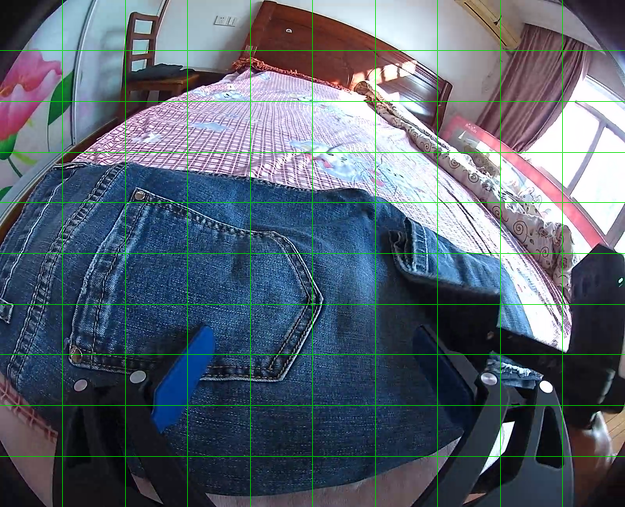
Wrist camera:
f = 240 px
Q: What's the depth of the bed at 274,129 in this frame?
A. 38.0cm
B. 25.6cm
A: A
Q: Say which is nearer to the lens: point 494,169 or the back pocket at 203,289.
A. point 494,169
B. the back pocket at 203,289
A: B
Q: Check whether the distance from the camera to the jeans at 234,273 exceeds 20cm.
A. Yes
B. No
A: B
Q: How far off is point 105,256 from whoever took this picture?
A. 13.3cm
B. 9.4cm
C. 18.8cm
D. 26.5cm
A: B
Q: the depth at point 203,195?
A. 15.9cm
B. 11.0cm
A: A
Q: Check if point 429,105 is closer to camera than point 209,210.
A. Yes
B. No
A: B
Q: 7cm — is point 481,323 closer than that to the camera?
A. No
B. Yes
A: A
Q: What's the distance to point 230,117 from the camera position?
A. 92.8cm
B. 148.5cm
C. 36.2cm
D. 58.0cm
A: C
